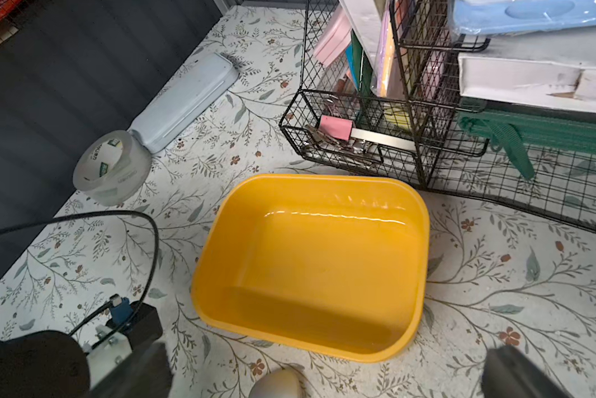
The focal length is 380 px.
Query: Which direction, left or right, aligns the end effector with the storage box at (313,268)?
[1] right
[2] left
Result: [2] left
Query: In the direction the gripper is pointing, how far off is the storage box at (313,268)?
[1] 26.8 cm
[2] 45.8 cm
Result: [1] 26.8 cm
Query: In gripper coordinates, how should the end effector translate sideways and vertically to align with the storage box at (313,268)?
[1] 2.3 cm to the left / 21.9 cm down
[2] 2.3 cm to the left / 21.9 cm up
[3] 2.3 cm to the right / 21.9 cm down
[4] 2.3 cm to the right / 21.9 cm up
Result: [1] 2.3 cm to the left / 21.9 cm down
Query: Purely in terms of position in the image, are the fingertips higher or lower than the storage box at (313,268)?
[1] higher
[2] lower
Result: [2] lower
